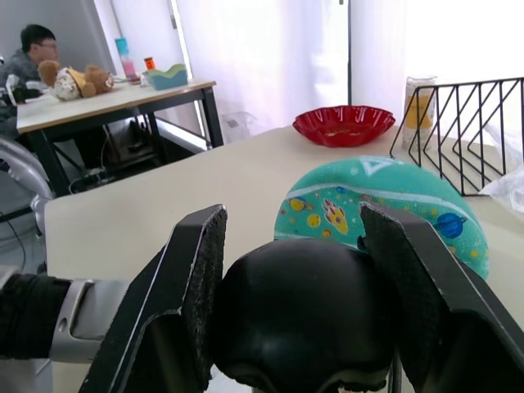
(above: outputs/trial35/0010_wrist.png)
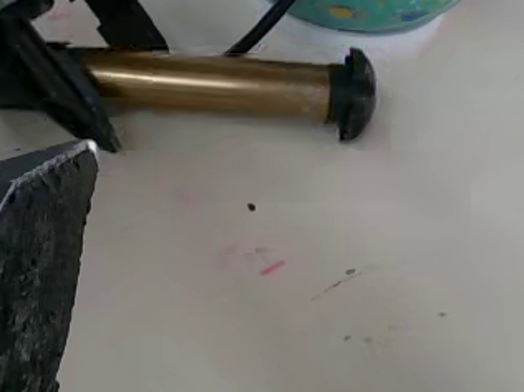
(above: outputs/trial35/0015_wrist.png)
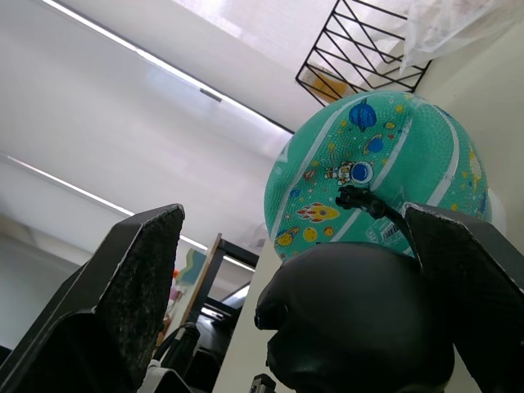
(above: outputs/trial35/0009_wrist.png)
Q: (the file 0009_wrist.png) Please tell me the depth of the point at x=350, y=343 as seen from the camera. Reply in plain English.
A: About 6.5 cm.
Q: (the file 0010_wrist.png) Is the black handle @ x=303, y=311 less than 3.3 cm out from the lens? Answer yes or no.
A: No.
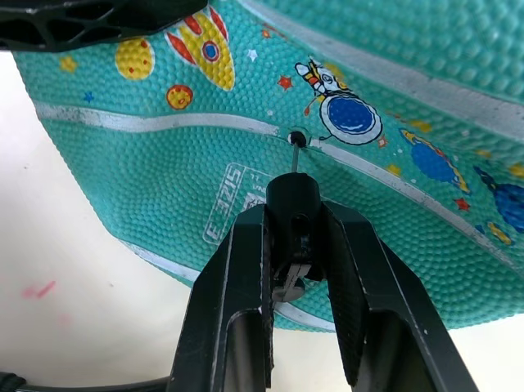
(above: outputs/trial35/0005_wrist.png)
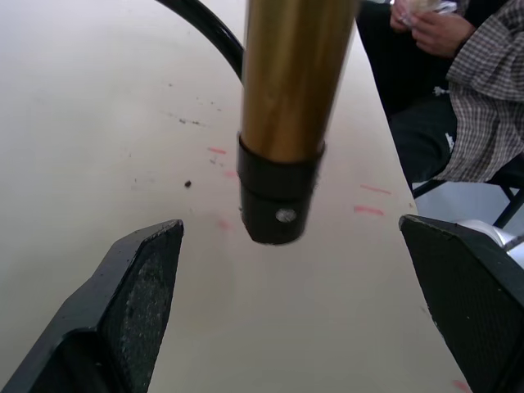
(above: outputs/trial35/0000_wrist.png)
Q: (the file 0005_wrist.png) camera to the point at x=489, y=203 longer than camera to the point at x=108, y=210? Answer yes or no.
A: No.
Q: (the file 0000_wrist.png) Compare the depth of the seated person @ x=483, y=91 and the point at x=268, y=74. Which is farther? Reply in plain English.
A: The more distant is the seated person @ x=483, y=91.
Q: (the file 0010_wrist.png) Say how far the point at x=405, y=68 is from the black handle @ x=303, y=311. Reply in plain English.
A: It comes to 89.1 cm.
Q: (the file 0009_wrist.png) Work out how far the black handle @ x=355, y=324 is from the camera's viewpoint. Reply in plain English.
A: Estimated at 6.8 cm.
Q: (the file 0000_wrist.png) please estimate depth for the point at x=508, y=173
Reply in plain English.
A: The depth is 80.5 cm.
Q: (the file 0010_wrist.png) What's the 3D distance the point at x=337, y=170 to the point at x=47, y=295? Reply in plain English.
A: The distance is about 26.0 cm.
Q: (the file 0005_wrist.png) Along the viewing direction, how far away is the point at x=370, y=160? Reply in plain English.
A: It's 11.5 cm away.
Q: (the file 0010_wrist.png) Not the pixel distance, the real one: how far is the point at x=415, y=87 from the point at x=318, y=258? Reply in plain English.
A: The distance is about 63.5 cm.
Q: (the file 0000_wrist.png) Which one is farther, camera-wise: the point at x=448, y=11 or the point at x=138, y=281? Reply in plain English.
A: The point at x=448, y=11 is further.
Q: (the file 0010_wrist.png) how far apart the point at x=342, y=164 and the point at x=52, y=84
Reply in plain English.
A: It comes to 164.6 cm.
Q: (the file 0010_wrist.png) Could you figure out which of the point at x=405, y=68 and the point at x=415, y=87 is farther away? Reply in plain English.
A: The point at x=405, y=68.
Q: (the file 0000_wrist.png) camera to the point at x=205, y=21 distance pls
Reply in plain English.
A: That's 10.1 cm.
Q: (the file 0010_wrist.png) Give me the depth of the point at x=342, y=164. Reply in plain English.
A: The point at x=342, y=164 sits about 30.2 cm away.
